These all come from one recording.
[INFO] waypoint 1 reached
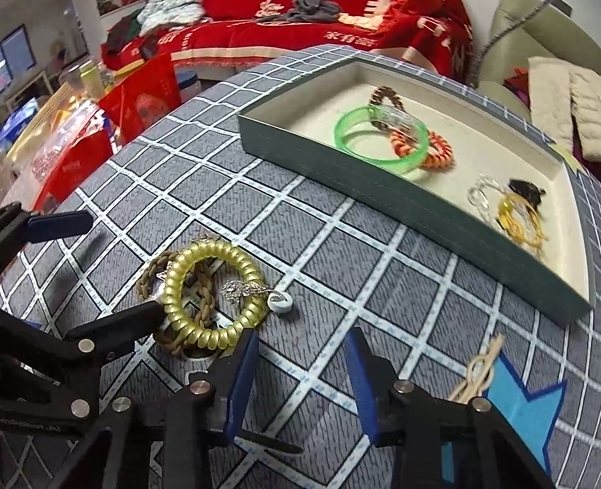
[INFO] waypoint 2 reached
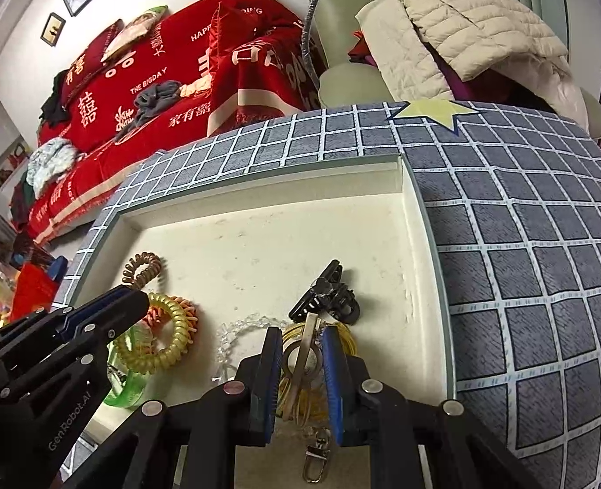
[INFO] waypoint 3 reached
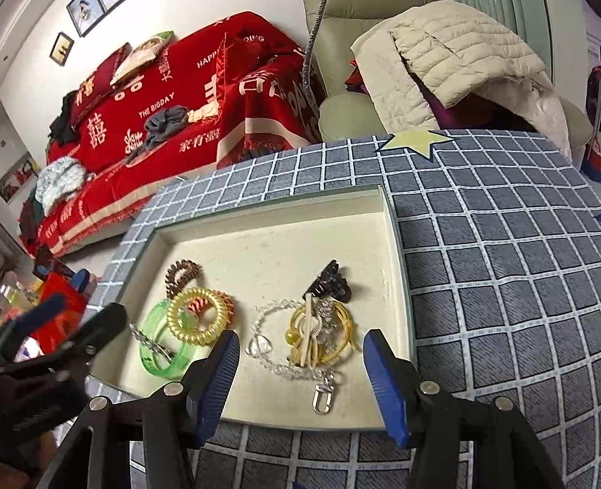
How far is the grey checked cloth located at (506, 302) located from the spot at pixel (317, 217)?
Around 19.9 cm, point to point.
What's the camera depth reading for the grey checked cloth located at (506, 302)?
The camera is 16.5 cm from the grey checked cloth located at (506, 302).
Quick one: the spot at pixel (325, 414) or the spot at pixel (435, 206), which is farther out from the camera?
Farther: the spot at pixel (435, 206)
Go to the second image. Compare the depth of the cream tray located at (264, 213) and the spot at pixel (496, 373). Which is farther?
That would be the cream tray located at (264, 213).
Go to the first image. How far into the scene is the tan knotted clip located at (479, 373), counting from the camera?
About 10.8 cm.
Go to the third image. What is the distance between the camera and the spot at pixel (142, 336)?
That's 21.0 cm.
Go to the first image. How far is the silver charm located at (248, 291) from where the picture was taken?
Estimated at 13.2 cm.
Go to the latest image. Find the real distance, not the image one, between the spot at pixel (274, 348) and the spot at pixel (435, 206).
Roughly 20.8 cm.
